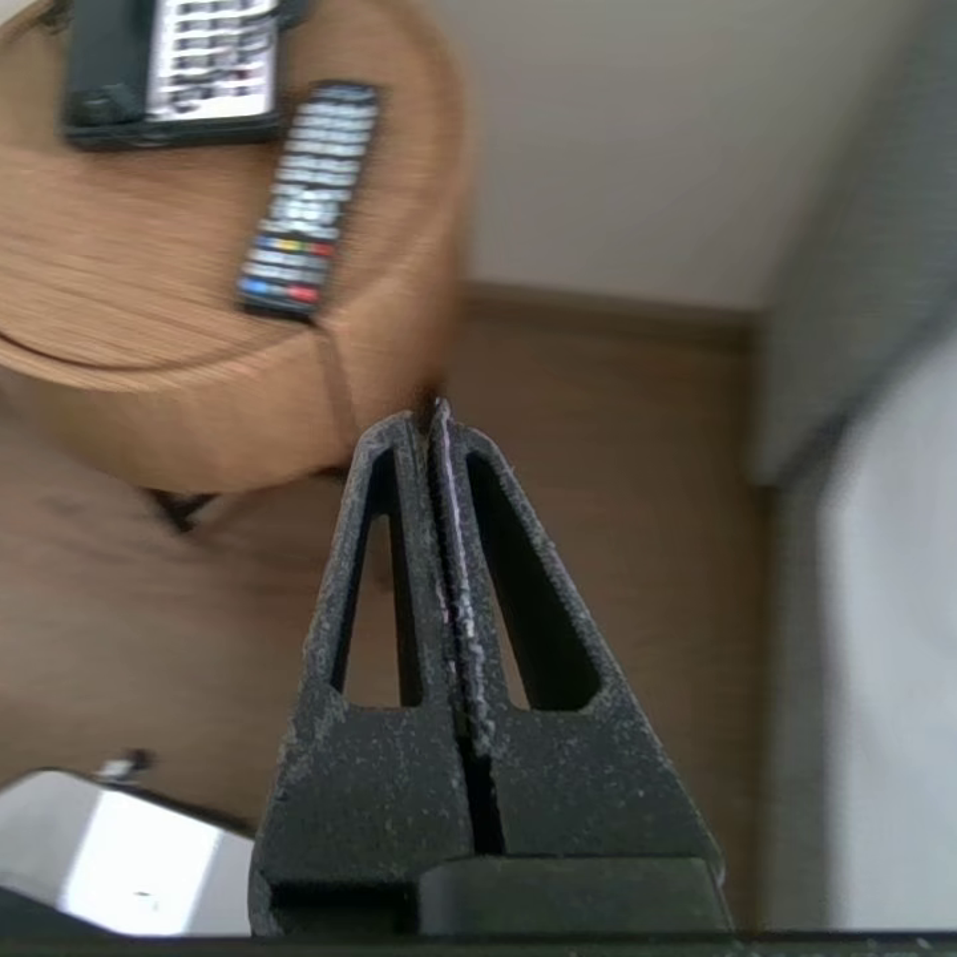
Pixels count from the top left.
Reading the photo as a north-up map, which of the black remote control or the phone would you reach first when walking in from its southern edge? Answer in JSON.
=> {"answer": "the black remote control"}
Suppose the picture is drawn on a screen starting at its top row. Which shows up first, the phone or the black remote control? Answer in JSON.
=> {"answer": "the phone"}
